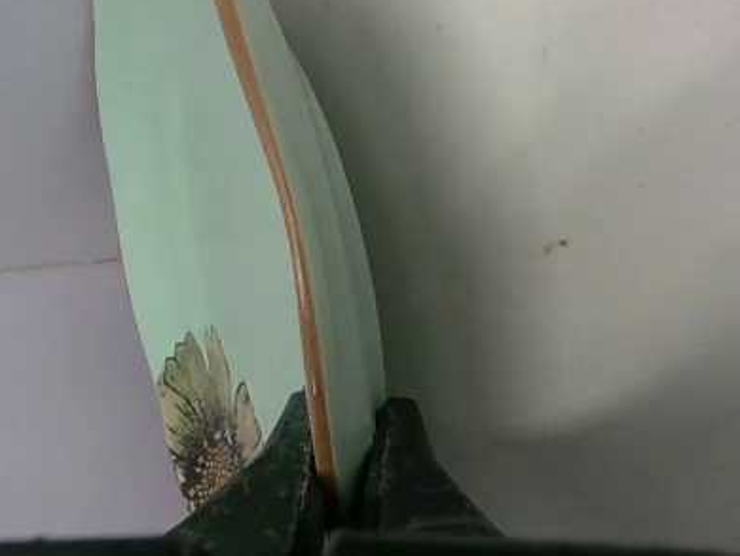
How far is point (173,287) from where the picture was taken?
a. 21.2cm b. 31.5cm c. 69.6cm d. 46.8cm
a.
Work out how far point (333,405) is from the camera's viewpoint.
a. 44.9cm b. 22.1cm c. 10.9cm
c.
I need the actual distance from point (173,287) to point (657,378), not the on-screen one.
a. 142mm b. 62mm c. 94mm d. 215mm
a.
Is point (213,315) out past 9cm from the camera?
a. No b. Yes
b.
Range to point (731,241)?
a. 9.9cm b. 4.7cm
a.
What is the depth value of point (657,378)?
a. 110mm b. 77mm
a.
